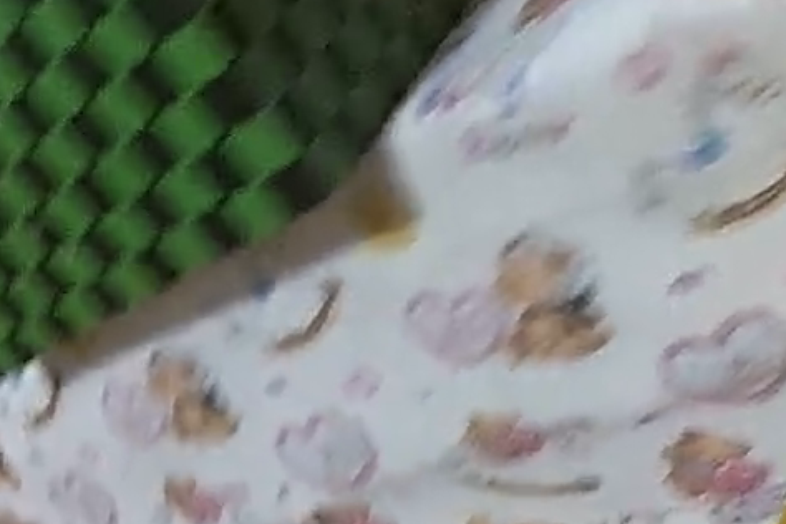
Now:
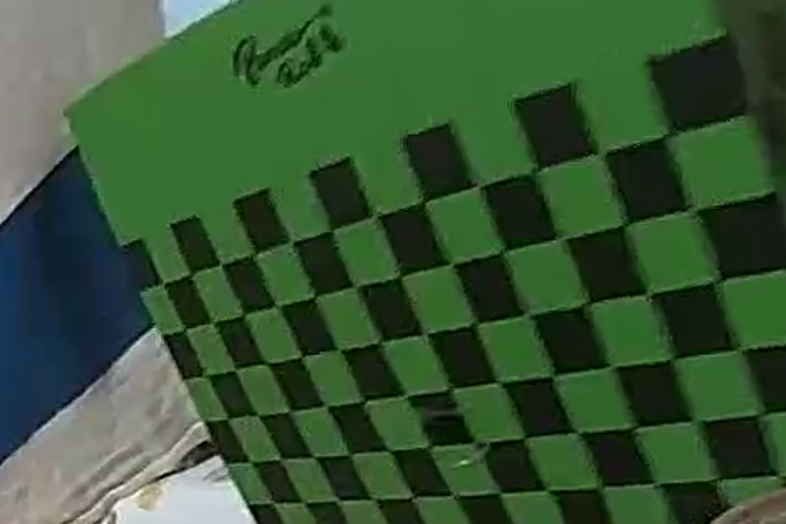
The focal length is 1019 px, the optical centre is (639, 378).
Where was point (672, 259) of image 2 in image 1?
[121, 47]
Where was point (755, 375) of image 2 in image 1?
[209, 111]
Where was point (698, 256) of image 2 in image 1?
[136, 37]
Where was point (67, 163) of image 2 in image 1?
out of view
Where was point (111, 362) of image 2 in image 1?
out of view
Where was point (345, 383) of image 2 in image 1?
out of view
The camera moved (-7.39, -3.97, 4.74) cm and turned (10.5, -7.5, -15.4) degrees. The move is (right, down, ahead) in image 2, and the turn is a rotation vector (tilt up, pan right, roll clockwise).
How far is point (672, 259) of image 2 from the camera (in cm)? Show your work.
Same point in image 1: (121, 47)
Lens distortion: too large to triangulate
Depth by eye ≈ 17.2 cm
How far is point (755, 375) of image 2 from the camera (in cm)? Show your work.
Same point in image 1: (209, 111)
Lens distortion: too large to triangulate
Depth by eye ≈ 17.7 cm
